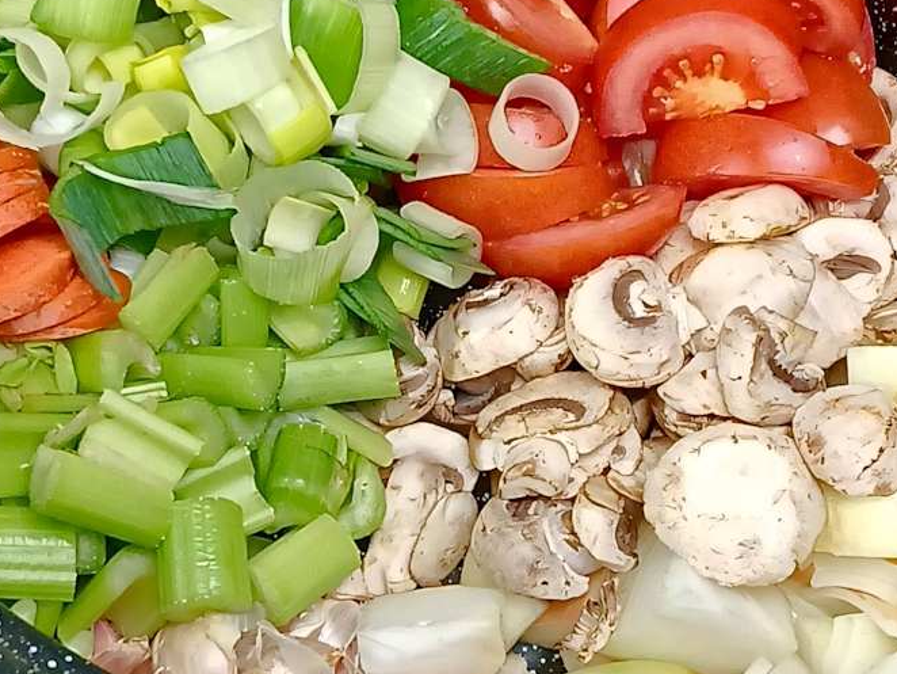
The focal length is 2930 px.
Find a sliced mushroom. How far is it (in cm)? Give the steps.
Position in the image: (735, 505)
Endpoints: (653, 468), (816, 539)
Size in pixels = √((816 − 653)² + (539 − 468)²) = 178 px
True size ≈ 4.0 cm
Distance = focal length × true size / size in pixels = 2930 × 4.0 / 178 = 65.8 cm
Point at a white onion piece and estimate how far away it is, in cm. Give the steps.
Position in the image: (695, 617)
Endpoints: (619, 596), (793, 642)
Size in pixels = √((793 − 619)² + (642 − 596)²) = 180 px
True size ≈ 4.1 cm
Distance = focal length × true size / size in pixels = 2930 × 4.1 / 180 = 66.7 cm
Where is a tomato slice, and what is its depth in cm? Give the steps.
Position in the image: (758, 159)
Endpoints: (659, 145), (878, 176)
Size in pixels = √((878 − 659)² + (176 − 145)²) = 221 px
True size ≈ 5.4 cm
Distance = focal length × true size / size in pixels = 2930 × 5.4 / 221 = 71.6 cm
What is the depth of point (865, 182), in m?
0.711
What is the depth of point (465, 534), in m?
0.702
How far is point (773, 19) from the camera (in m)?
0.720
